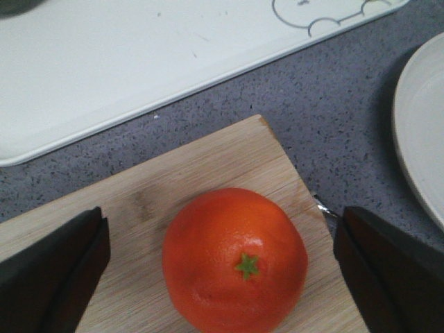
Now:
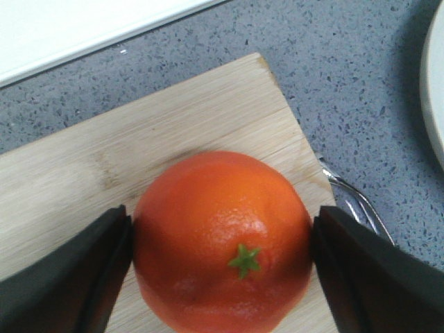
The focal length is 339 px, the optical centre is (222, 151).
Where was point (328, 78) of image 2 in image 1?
[318, 132]
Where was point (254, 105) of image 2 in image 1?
[258, 153]
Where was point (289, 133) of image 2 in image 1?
[287, 175]
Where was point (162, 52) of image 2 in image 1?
[186, 116]
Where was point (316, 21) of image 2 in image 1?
[305, 89]
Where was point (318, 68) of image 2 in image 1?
[309, 124]
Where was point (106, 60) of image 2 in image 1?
[143, 124]
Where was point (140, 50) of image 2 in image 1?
[169, 116]
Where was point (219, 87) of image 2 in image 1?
[230, 140]
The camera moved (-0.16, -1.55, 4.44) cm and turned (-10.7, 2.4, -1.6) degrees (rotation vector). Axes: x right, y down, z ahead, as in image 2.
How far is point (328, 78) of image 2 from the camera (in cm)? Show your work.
In image 1: (318, 132)
Lens distortion: small
Corrected for the turn = (318, 132) rotated by (10.7, -2.4, 1.6) degrees = (307, 70)
Disparity in x = 307 − 328 = -21 px
Pixels from centre = 307 − 222 = 85 px
Depth = (focal length × move right − pixels from centre × move ahead) / disparity = (339 × (-0.16) − 85 × 4.44) / (-21) = (-54.24 − 377.4) / (-21) = -431.64 / (-21) = 20.6 cm
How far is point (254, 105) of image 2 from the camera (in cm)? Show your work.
In image 1: (258, 153)
Lens distortion: small
Corrected for the turn = (258, 153) rotated by (10.7, -2.4, 1.6) degrees = (245, 90)
Disparity in y = 90 − 105 = -15 px
Pixels from centre = 90 − 151 = -61 px
Depth = (focal length × move down − pixels from centre × move ahead) / disparity = (339 × (-1.55) − (-61) × 4.44) / (-15) = (-525.45 − (-270.84)) / (-15) = -254.61 / (-15) = 17.0 cm
